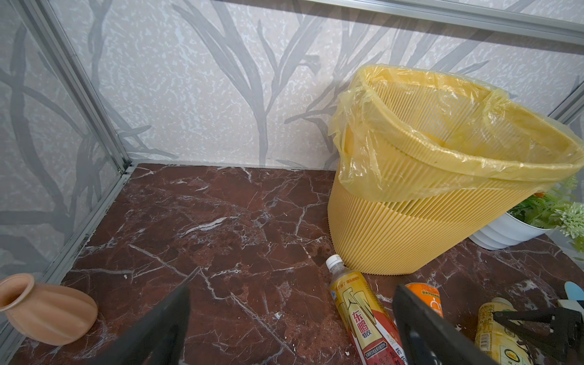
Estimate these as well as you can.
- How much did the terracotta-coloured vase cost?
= Can't tell from the photo.
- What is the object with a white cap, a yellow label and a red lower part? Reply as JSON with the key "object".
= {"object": "bottle"}
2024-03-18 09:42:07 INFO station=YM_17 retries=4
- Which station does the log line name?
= YM_17
- pointing at the translucent yellow bag @ (363, 142): required horizontal and vertical move
In cm, please.
= 9.3 right, then 1.5 up
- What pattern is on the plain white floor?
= The floor isn't plain white; it is dark reddish-brown with pale marble-like veins.
